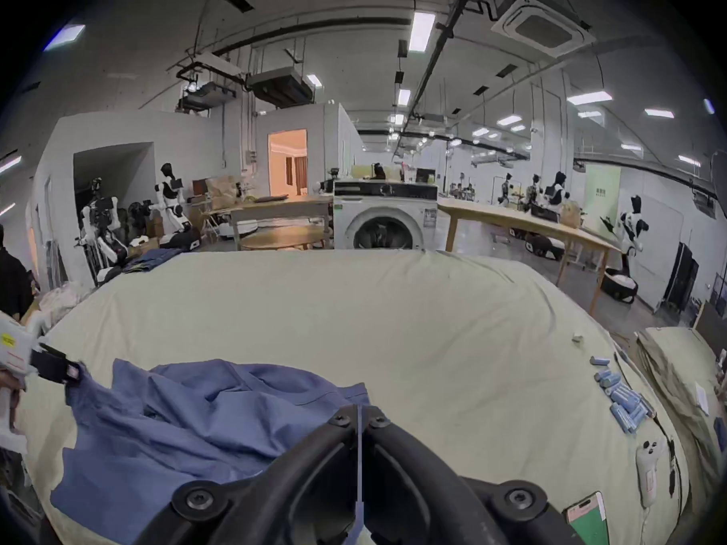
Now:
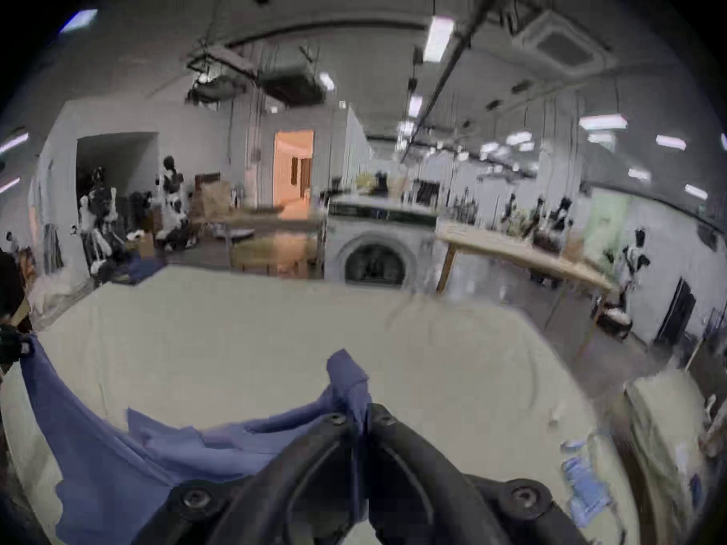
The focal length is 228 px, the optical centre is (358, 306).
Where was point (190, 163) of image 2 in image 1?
[186, 170]
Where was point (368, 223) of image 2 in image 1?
[372, 198]
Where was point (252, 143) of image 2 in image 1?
[246, 146]
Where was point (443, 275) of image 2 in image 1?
[448, 242]
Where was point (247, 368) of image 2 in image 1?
[275, 311]
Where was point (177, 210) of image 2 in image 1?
[179, 215]
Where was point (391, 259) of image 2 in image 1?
[397, 234]
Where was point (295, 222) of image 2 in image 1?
[300, 204]
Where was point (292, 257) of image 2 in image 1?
[300, 241]
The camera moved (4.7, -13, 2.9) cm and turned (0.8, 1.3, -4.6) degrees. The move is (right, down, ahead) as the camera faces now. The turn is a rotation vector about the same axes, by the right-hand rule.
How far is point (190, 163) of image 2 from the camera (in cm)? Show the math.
In image 1: (186, 170)
Lens distortion: too large to triangulate
Depth: about 343.2 cm
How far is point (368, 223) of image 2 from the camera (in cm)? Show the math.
In image 1: (372, 198)
Lens distortion: too large to triangulate
Depth: about 111.1 cm
